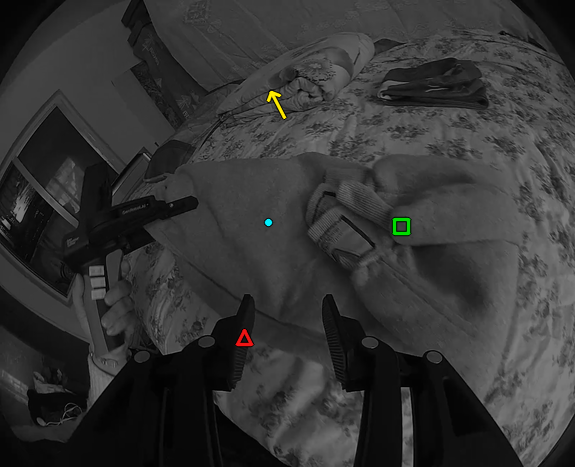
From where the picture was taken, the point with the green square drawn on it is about 14 cm away.
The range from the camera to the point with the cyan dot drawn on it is 24 cm.
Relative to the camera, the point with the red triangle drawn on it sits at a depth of 9 cm.
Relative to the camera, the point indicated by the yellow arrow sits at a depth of 48 cm.
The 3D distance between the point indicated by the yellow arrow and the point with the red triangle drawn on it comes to 59 cm.
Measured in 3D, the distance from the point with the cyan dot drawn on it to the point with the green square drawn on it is 15 cm.
